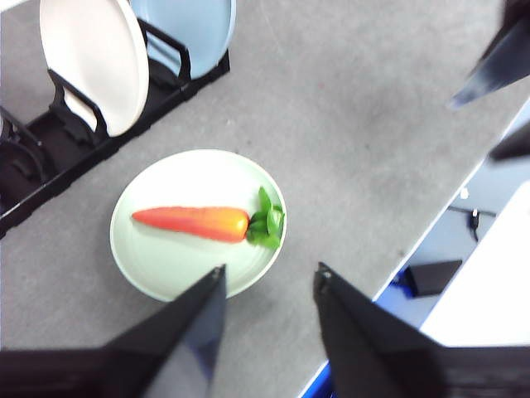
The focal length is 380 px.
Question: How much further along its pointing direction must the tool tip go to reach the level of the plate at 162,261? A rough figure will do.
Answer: ~26 centimeters

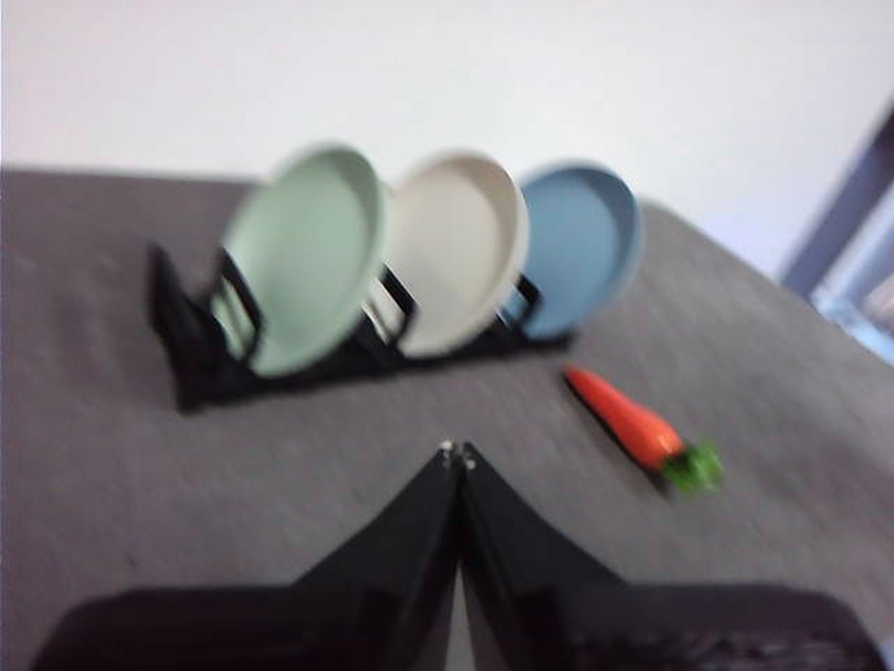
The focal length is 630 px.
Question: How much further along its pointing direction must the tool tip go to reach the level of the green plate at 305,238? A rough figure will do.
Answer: ~41 centimeters

